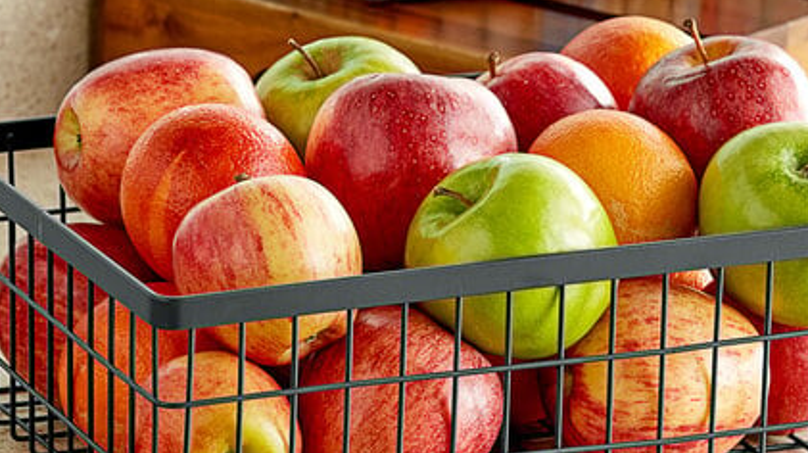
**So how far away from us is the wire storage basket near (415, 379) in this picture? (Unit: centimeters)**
100.3 centimeters

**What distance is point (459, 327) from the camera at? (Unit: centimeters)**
100.6 centimeters

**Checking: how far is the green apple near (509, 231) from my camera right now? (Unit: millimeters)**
1010 millimeters

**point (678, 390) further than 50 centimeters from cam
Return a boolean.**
true

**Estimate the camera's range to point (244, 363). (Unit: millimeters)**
1003 millimeters

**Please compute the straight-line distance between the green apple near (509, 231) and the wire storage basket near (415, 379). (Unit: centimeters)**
5.0 centimeters

